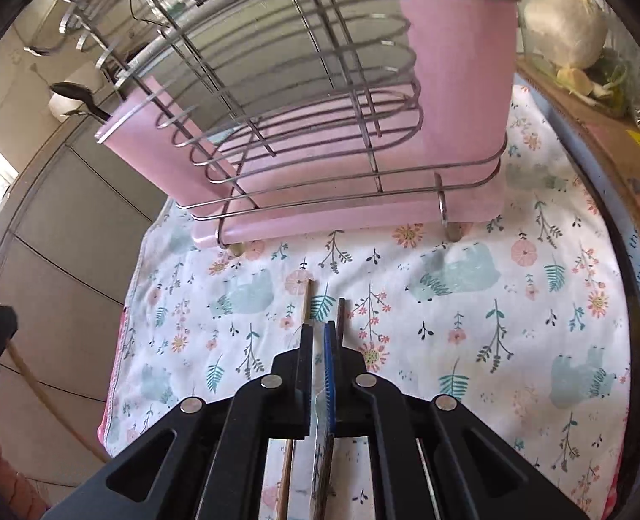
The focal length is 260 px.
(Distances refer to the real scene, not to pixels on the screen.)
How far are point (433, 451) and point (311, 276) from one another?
5.96 inches

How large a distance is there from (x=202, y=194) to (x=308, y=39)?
0.775 m

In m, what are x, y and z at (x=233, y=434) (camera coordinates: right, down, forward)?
(-0.023, 0.046, 0.055)

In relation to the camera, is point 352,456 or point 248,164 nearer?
point 352,456

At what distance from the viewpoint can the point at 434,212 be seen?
0.152 m

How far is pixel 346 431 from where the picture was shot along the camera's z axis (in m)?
0.067

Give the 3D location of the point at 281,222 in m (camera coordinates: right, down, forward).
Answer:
(-0.028, -0.028, 0.189)

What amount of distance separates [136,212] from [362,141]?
0.989 m

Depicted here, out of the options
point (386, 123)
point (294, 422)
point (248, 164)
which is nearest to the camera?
point (294, 422)

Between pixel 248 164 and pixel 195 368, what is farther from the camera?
pixel 248 164

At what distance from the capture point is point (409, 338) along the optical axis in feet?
0.497

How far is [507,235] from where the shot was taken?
6.10 inches

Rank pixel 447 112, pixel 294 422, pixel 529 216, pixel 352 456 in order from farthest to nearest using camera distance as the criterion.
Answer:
pixel 529 216, pixel 352 456, pixel 447 112, pixel 294 422

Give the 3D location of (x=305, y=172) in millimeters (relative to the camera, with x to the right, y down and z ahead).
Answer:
(-11, -67, 193)

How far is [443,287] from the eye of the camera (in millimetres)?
157

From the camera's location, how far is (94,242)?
0.638 metres

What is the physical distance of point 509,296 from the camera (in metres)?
0.136

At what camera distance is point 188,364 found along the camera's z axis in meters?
0.199

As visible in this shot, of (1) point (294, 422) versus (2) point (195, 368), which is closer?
(1) point (294, 422)

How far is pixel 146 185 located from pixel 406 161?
108.6 cm

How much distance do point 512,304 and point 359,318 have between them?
0.105 m

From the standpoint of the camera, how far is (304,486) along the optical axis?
0.122 meters

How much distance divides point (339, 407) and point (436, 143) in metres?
0.139
